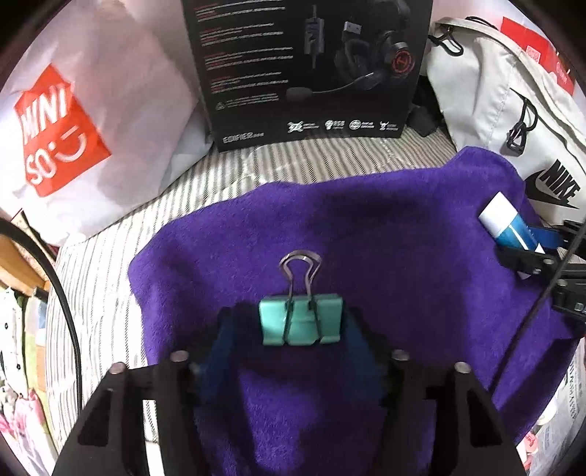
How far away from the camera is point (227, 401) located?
97mm

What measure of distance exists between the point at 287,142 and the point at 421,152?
6.07 inches

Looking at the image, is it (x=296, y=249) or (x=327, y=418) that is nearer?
(x=327, y=418)

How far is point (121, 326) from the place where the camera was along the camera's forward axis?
0.420ft

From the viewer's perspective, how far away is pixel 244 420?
0.10 metres

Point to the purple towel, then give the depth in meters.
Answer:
(403, 256), 0.139 meters

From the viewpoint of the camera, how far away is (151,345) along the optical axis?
3.51 inches

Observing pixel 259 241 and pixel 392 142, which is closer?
pixel 259 241

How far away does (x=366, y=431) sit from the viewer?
90 millimetres

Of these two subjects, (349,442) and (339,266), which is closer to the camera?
(349,442)

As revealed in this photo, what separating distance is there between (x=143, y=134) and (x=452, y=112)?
321 mm

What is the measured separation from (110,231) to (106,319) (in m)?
0.09

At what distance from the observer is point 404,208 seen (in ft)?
0.48

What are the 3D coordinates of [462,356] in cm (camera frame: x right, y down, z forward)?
(11.3, 6.7, 10.3)

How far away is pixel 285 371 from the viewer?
11.1cm

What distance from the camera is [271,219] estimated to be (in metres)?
0.13

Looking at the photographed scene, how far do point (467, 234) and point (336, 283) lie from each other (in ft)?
0.41

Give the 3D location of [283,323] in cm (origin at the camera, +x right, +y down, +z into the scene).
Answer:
(-0.3, 3.5, 11.0)
